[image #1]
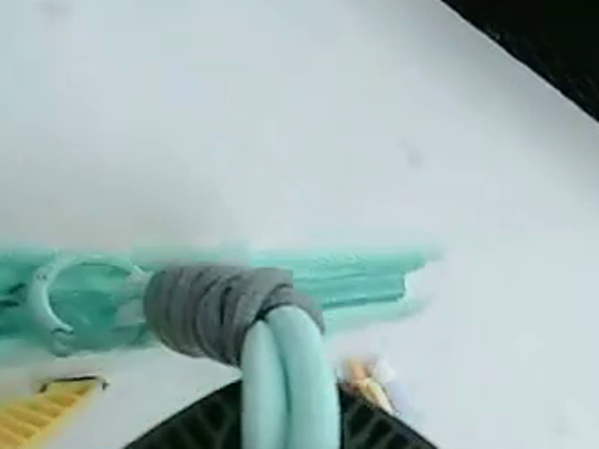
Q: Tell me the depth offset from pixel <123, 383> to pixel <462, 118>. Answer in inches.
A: 4.9 in.
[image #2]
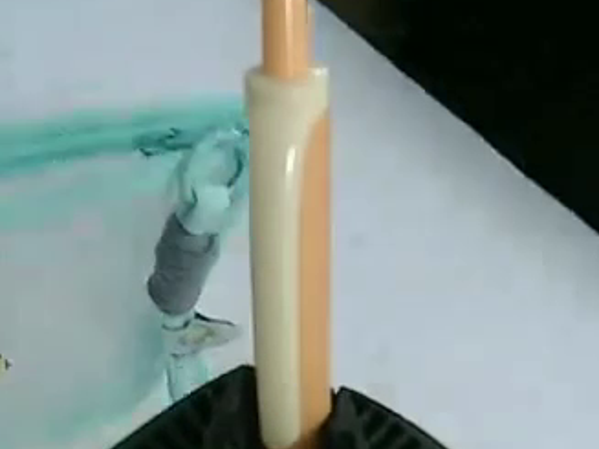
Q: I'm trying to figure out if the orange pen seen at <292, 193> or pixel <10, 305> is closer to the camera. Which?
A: The orange pen seen at <292, 193>.
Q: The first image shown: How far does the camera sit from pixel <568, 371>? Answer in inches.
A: 16.5 in.
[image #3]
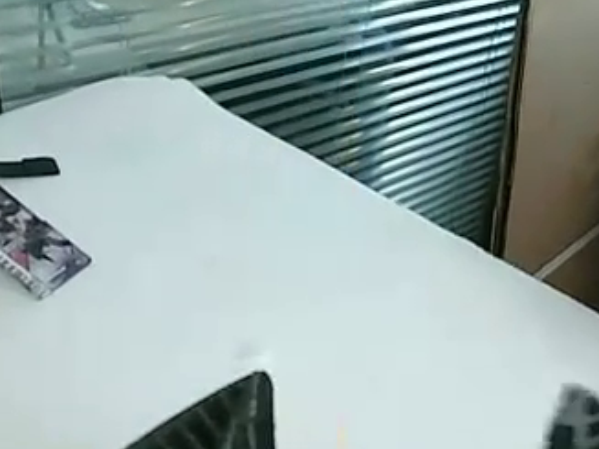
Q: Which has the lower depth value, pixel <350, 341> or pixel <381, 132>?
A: Pixel <350, 341>.
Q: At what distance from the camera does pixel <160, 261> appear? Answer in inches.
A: 21.5 in.
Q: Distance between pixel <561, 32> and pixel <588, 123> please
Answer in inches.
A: 7.4 in.
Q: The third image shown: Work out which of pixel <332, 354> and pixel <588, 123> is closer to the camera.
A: Pixel <332, 354>.
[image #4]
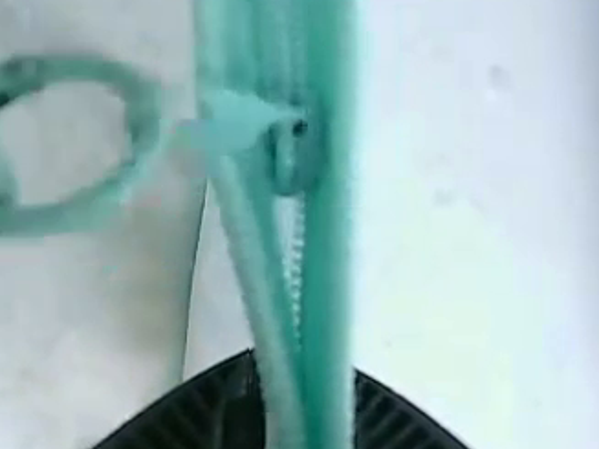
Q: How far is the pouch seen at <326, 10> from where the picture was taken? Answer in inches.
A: 5.1 in.
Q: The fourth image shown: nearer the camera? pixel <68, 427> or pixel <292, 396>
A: Pixel <292, 396>.
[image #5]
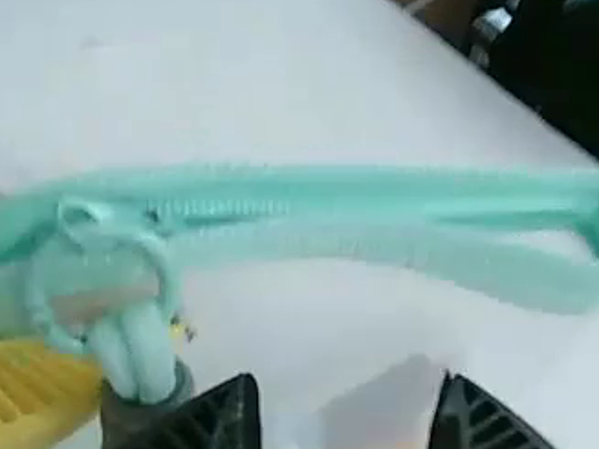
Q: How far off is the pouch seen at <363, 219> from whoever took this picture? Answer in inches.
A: 5.7 in.
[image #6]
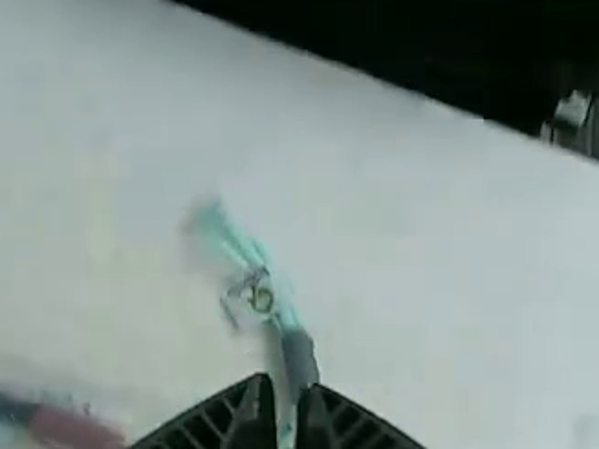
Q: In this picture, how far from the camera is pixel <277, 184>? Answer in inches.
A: 19.2 in.
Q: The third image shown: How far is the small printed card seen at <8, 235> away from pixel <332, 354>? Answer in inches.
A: 8.6 in.
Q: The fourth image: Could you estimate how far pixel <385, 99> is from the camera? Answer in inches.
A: 14.0 in.
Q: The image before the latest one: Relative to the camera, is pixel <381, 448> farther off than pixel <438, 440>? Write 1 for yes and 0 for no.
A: 1
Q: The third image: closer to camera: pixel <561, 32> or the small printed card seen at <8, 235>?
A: The small printed card seen at <8, 235>.
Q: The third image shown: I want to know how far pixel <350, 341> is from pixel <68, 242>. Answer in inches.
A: 7.8 in.
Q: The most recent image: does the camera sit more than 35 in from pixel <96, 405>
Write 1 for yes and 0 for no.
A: 0
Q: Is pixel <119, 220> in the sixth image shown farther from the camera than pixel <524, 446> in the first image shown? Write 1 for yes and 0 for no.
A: 1
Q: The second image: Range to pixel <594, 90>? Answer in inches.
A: 25.3 in.
